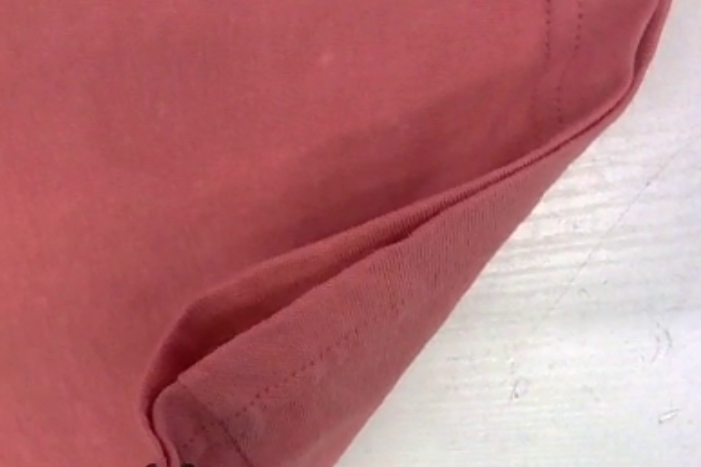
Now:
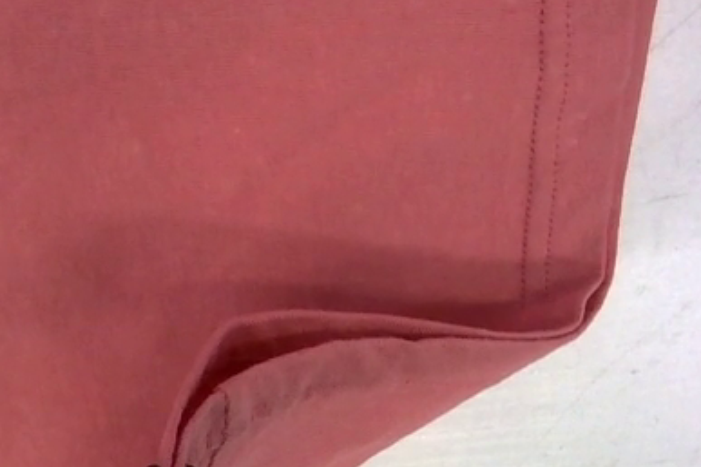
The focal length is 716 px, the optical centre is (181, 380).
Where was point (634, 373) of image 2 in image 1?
out of view
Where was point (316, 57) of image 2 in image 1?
out of view
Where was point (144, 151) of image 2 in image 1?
out of view
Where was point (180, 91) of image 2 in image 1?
out of view
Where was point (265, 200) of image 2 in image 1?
out of view
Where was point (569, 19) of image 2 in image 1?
out of view
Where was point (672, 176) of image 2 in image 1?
out of view
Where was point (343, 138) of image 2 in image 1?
out of view
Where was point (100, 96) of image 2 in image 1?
out of view
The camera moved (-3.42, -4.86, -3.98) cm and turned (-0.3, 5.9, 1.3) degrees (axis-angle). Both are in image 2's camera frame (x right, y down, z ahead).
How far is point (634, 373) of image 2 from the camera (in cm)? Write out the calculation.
In image 1: out of view, so can't triangulate
Estimated depth ≈ 21.0 cm
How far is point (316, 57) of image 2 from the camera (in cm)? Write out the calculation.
In image 1: out of view, so can't triangulate
Estimated depth ≈ 16.9 cm
